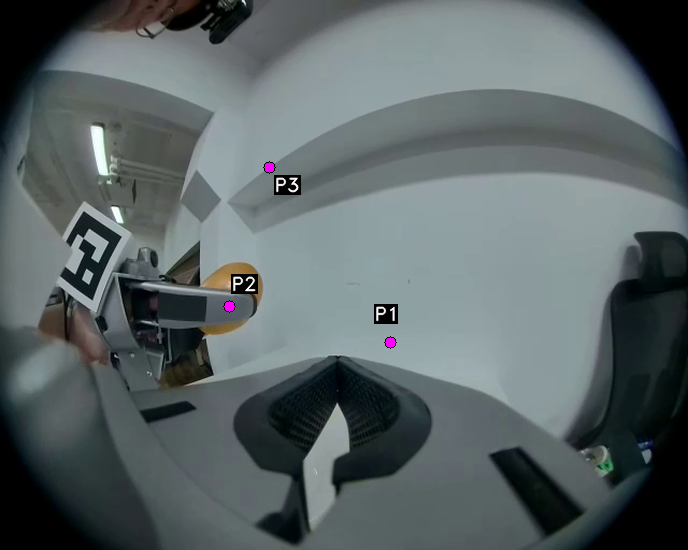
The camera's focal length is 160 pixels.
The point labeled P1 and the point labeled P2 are 443 mm apart.
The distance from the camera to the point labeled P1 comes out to 451 mm.
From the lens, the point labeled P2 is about 116 mm away.
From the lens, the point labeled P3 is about 493 mm away.
